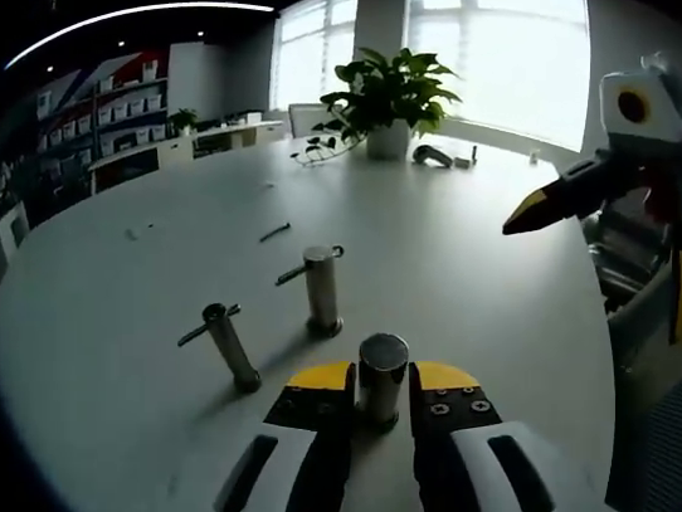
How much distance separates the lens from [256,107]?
3.933 metres

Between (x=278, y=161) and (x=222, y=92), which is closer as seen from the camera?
(x=278, y=161)

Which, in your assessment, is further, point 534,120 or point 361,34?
point 361,34

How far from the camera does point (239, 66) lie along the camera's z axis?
3863 millimetres

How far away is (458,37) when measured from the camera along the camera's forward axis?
1.602m

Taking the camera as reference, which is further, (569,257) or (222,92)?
(222,92)

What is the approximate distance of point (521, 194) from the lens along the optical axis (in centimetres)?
52.7

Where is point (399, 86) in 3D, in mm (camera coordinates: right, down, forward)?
(152, -483, 629)

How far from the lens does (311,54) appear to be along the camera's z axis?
2830 millimetres

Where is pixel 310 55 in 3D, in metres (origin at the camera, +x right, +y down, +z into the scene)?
(-0.523, -2.703, 2.859)

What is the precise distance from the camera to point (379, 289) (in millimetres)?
236

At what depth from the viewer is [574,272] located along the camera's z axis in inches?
9.62

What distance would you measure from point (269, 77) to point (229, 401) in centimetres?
457.6

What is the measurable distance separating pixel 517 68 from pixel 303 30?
2.940 m

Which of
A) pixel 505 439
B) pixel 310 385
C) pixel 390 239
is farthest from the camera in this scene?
pixel 390 239

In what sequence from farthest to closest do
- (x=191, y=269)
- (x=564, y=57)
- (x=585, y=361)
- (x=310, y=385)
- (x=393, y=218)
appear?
(x=564, y=57) > (x=393, y=218) > (x=191, y=269) > (x=585, y=361) > (x=310, y=385)

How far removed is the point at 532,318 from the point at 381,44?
9.462 ft

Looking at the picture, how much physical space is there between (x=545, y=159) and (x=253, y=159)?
2.146m

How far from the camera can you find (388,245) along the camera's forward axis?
30.4cm

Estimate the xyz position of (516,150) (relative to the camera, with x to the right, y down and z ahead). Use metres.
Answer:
(1.443, -0.887, 1.732)

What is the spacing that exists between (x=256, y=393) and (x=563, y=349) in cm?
23.7

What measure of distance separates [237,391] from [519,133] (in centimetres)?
240.4

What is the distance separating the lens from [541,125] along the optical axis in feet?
4.919
